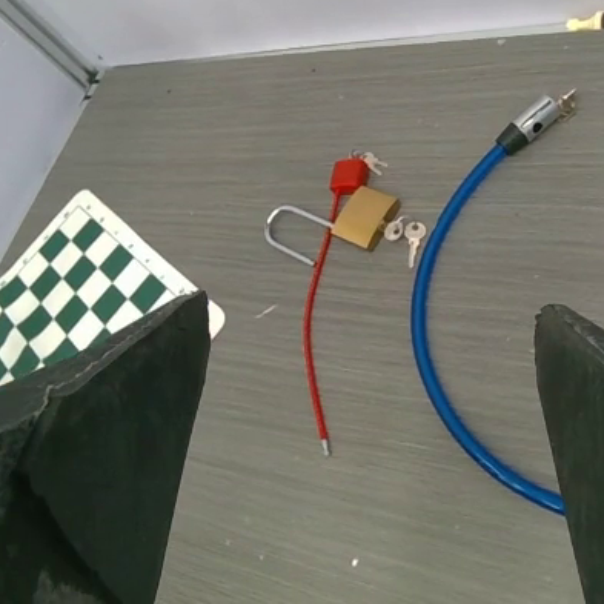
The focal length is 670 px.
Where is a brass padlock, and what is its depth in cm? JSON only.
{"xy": [372, 205], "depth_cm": 62.8}
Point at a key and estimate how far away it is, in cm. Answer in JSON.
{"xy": [417, 231], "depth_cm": 61.2}
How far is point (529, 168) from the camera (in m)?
0.600
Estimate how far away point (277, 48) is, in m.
0.839
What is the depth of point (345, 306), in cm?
60.4
